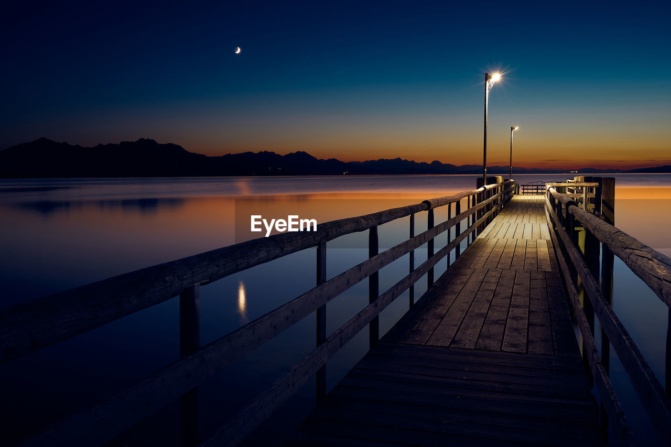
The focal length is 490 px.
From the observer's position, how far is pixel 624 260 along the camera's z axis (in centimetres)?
235

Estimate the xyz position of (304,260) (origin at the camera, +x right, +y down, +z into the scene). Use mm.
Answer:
(-1158, 1385, 18453)

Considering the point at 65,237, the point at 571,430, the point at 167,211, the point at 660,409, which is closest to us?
the point at 660,409

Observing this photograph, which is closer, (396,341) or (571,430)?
(571,430)

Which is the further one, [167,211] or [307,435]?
[167,211]

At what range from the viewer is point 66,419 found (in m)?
1.30

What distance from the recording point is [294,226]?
1292 inches

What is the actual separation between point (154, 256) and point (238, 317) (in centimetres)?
1008

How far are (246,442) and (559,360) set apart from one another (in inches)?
149

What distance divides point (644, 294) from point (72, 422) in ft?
53.6

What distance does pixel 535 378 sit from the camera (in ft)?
12.6

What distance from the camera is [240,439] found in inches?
89.0

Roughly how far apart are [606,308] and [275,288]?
12.4 m

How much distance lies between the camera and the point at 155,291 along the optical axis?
1.68m

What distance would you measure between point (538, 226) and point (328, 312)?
782 centimetres

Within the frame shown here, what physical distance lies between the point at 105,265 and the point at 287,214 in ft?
76.5

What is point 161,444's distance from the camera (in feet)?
20.0

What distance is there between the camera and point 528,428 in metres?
3.06

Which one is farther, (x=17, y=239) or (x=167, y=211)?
(x=167, y=211)

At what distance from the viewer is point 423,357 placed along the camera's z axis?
4.37 metres

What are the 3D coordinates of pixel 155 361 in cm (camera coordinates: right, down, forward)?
(-322, 248, 877)

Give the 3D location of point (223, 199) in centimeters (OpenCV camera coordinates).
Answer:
(-1379, -296, 5994)

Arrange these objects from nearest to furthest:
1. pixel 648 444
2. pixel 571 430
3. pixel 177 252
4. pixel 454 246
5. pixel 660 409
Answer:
pixel 660 409
pixel 571 430
pixel 648 444
pixel 454 246
pixel 177 252
